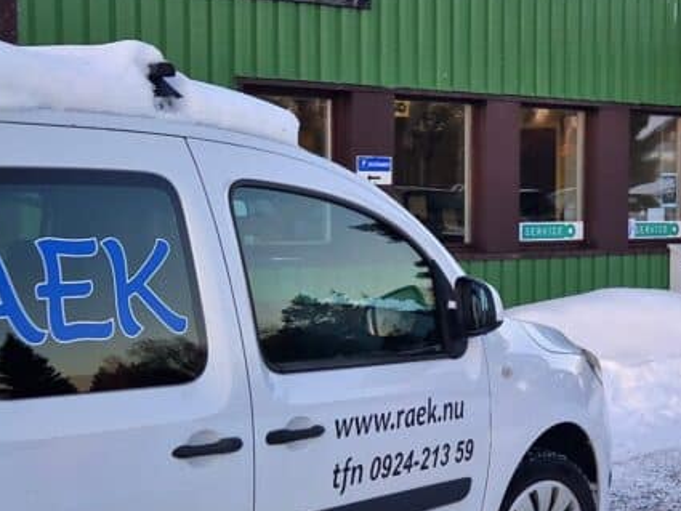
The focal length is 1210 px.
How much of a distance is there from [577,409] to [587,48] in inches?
282

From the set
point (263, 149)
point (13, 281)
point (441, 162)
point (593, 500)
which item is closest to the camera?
point (13, 281)

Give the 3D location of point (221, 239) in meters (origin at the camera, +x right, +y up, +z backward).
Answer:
(-0.35, 0.05, -3.58)

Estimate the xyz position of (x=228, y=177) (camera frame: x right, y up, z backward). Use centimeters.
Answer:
(-34, 24, -367)

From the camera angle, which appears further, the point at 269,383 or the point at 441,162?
the point at 441,162

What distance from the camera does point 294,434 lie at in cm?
363

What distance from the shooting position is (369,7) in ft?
32.8

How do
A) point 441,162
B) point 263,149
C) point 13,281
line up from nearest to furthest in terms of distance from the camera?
point 13,281
point 263,149
point 441,162

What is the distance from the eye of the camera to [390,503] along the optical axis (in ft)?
13.1

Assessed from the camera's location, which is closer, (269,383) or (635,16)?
(269,383)

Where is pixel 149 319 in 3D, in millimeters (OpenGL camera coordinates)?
(-524, -176, -3362)

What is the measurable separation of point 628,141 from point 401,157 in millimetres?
2740

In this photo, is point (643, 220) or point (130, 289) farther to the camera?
point (643, 220)

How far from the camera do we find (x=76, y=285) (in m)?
3.22

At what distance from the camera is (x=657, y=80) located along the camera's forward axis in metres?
11.9

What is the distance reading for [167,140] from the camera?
3538mm

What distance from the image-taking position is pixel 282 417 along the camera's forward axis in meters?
3.61

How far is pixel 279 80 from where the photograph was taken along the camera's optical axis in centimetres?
960

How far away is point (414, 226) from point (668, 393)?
5.38 m

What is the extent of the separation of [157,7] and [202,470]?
6113 mm

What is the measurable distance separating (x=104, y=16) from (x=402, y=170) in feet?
9.83

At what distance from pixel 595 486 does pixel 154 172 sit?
257 cm

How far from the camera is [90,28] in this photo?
28.4 ft
